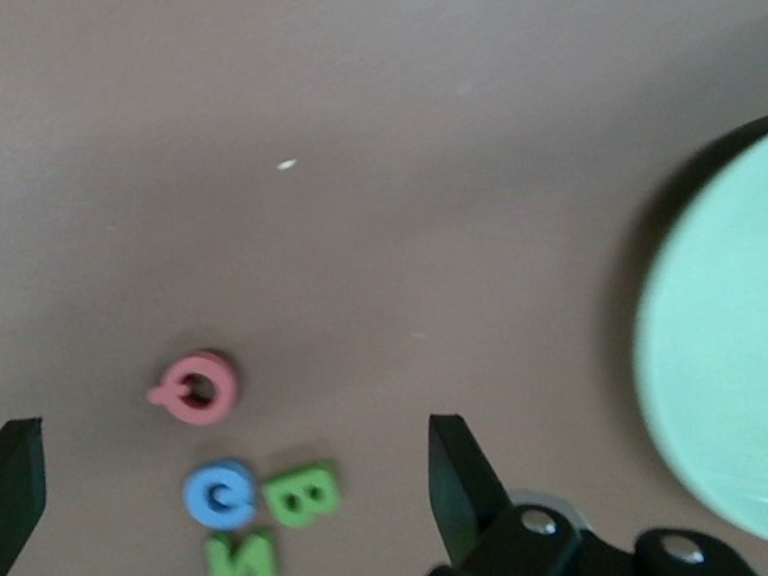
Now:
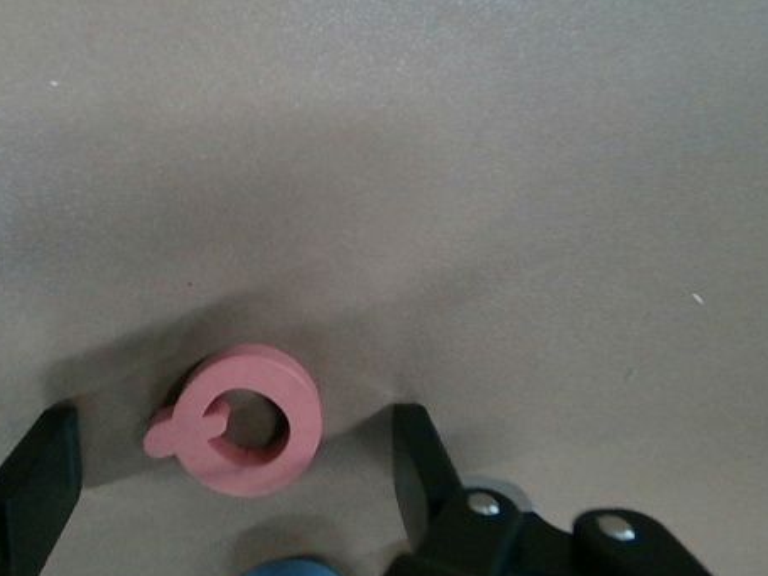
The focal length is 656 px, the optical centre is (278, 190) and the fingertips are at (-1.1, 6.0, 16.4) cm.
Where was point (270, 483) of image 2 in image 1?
[211, 418]
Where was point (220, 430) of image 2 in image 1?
[184, 392]
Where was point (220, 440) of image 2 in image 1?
[184, 396]
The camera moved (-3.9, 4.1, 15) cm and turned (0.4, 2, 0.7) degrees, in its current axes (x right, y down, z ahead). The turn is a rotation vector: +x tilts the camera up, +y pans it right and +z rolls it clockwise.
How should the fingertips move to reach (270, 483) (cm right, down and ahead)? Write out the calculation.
Match in image 1: (211, 418)
Lens distortion: small
Without the rotation = (211, 418) rotated by (-0.4, -2, -0.7) degrees = (190, 425)
Parallax in x = 190 - 270 = -80 px
Pixels from centre = 190 - 278 = -88 px
Depth = (focal length × move right - pixels from centre × move ahead) / parallax = (656 × (-3.9) - (-88) × 15) / (-80) = (-2558.4 - (-1320)) / (-80) = -1238.4 / (-80) = 15.5 cm
Right of the camera = (x - centre x) × depth / focal length = (270 - 278) × 15.5 / 656 = -0.2 cm
Down from the camera = (y - centre y) × depth / focal length = (483 - 190) × 15.5 / 656 = 6.9 cm
From the fingertips = (right, down, depth) - fingertips = (-0.2, 6.9, 15.5) - (-1.1, 6.0, 16.4) = (0.9, 0.9, -0.9) cm
Between the fingers? yes
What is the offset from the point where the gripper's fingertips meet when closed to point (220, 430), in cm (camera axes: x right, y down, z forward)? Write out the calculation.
Match in image 1: (184, 392)
Lens distortion: small
Without the rotation = (184, 392) rotated by (-0.4, -2, -0.7) degrees = (163, 399)
Parallax in x = 163 - 220 = -57 px
Pixels from centre = 163 - 278 = -115 px
Depth = (focal length × move right - pixels from centre × move ahead) / parallax = (656 × (-3.9) - (-115) × 15) / (-57) = (-2558.4 - (-1725)) / (-57) = -833.4 / (-57) = 14.6 cm
Right of the camera = (x - centre x) × depth / focal length = (220 - 278) × 14.6 / 656 = -1.3 cm
Down from the camera = (y - centre y) × depth / focal length = (430 - 190) × 14.6 / 656 = 5.3 cm
From the fingertips = (right, down, depth) - fingertips = (-1.3, 5.3, 14.6) - (-1.1, 6.0, 16.4) = (-0.2, -0.7, -1.8) cm
Between the fingers? yes
